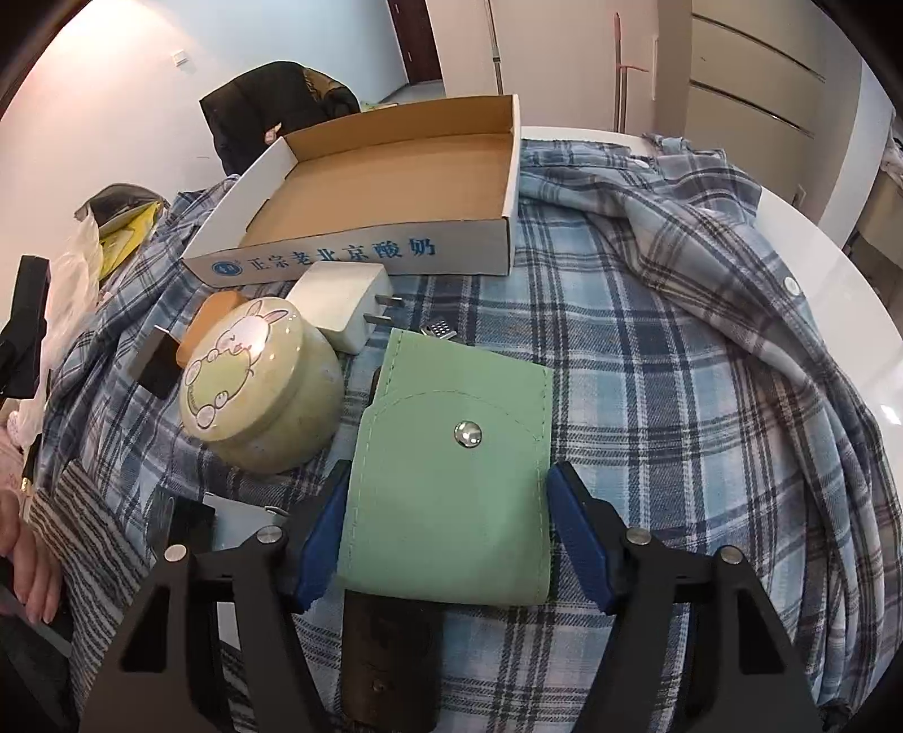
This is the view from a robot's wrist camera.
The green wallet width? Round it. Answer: About 6 centimetres.
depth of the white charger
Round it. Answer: About 16 centimetres.
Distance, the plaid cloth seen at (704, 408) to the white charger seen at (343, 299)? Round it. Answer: About 18 centimetres.
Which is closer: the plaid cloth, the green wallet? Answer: The green wallet.
